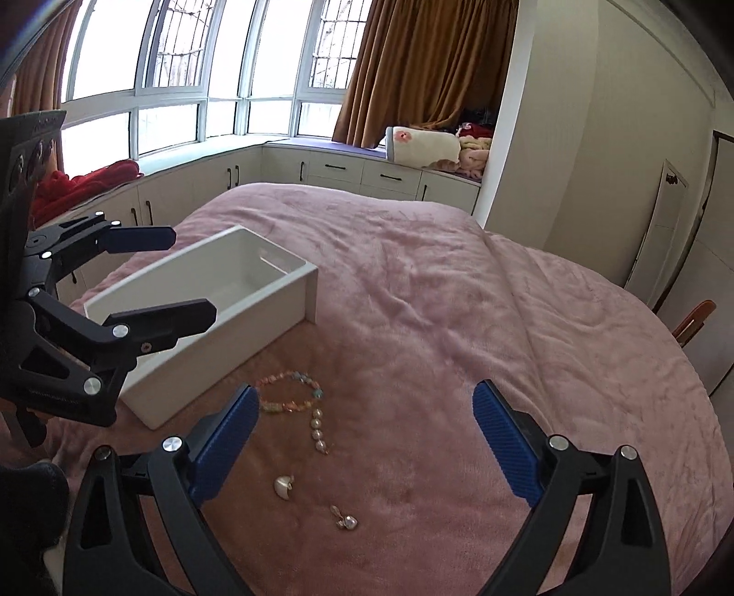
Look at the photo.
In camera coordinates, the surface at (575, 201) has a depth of 123 centimeters.
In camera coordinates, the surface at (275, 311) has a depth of 34 centimeters.
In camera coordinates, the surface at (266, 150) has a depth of 160 centimeters.
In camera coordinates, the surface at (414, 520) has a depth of 21 centimeters.
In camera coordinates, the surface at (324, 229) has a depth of 65 centimeters.
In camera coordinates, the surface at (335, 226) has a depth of 67 centimeters.
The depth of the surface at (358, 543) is 19 centimeters.
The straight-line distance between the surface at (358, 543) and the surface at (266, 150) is 201 centimeters.
